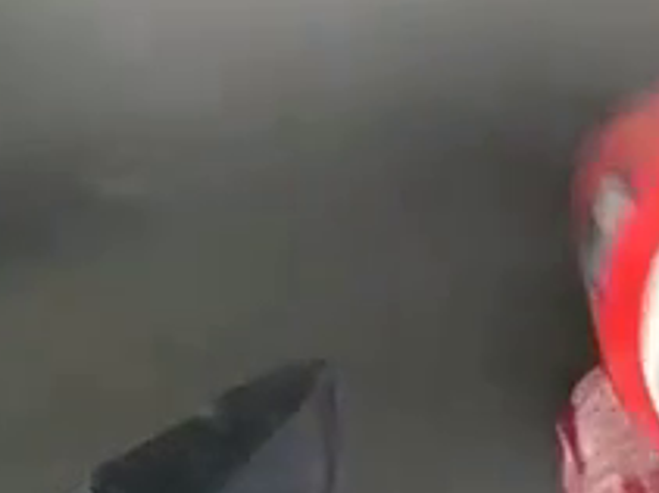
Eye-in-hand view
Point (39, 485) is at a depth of 31.5 centimeters.
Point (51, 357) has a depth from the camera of 30.5 centimeters.
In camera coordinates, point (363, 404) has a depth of 29.0 centimeters.
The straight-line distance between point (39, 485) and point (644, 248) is 21.5 centimeters.
